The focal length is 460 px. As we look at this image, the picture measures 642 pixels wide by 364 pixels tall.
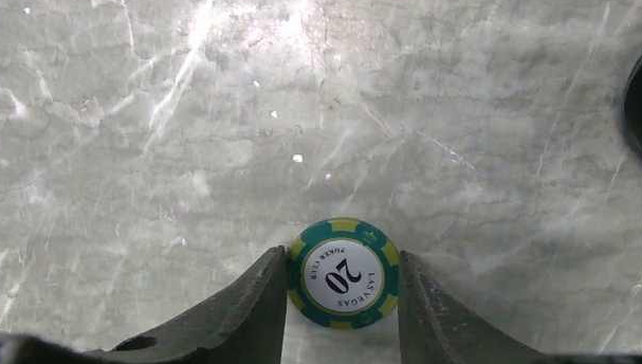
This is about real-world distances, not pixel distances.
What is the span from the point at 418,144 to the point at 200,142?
70mm

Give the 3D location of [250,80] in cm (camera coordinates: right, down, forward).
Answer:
(-2.1, -3.1, 14.6)

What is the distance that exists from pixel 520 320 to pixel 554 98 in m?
0.07

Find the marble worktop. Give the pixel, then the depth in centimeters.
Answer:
(129, 110), 15.5 centimeters

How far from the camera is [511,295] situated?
0.15 metres

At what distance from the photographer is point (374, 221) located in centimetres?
14.8

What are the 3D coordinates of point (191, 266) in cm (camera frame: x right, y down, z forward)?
(-4.5, 3.0, 16.3)

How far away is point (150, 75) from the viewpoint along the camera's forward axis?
151mm

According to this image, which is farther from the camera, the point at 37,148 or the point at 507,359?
the point at 37,148

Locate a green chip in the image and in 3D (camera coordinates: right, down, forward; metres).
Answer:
(343, 272), at (0.007, 0.029, 0.146)

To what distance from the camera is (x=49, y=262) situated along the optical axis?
0.17 metres

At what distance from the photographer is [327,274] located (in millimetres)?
147

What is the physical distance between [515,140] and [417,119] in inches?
1.21

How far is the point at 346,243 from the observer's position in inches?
5.76

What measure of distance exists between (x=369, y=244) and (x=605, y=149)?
7.8cm

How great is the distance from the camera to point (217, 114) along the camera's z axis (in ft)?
0.49

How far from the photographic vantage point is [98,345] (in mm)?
178

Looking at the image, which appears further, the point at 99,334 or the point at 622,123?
the point at 99,334

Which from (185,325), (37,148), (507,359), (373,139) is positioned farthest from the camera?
(37,148)
